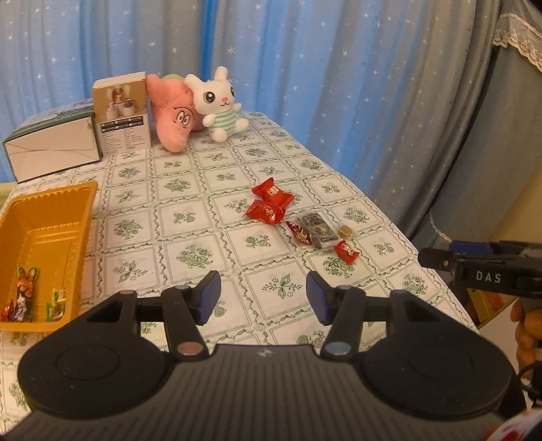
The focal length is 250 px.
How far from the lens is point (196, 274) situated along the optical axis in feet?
1.102

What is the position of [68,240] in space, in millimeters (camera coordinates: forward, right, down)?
(339, -338, 44)

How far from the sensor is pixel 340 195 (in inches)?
20.13

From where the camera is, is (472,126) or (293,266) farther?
(472,126)

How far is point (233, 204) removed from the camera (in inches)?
17.84

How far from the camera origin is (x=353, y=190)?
53.0cm

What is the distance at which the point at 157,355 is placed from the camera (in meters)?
0.054

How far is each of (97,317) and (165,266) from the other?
28.5 cm

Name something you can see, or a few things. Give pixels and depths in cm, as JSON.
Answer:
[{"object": "orange tray", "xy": [51, 231], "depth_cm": 34.2}]

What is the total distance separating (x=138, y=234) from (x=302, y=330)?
0.289 metres

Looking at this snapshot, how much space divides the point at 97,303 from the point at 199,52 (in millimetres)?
714

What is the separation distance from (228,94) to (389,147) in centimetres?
85.9

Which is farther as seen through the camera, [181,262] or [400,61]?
[400,61]

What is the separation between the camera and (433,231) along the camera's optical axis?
1.099 meters

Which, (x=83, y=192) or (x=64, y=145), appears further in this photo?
(x=64, y=145)

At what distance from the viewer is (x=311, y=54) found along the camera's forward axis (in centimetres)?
75.5

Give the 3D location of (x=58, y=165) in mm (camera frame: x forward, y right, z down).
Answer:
(460, -508, -122)

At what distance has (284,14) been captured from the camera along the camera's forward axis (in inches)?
25.43
